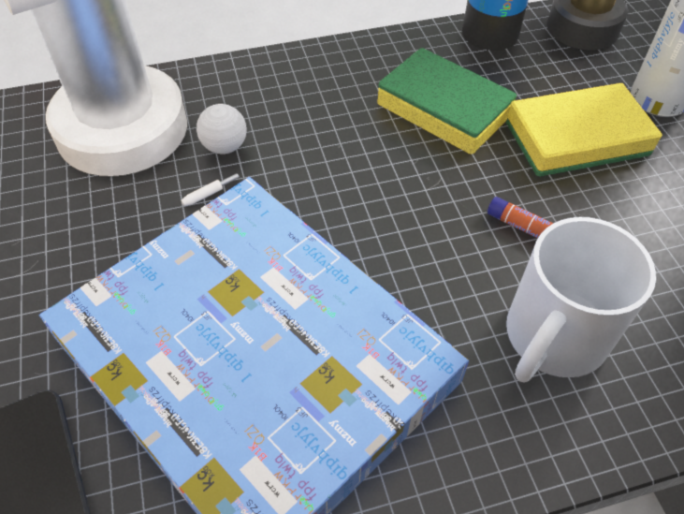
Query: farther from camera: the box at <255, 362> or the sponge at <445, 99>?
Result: sponge
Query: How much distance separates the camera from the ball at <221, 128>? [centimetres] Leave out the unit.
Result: 55.7
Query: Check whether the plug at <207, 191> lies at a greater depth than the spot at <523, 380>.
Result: Yes.
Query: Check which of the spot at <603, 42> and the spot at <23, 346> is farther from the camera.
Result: spot at <603, 42>
